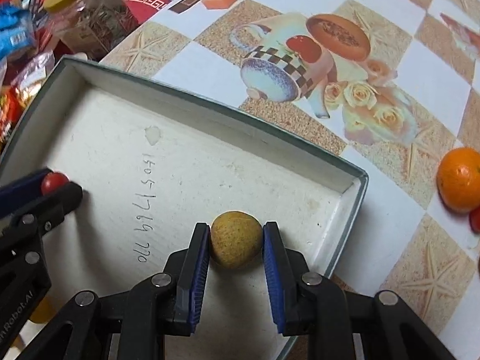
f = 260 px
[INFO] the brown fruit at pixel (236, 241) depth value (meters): 0.10
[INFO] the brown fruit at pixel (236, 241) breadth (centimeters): 2
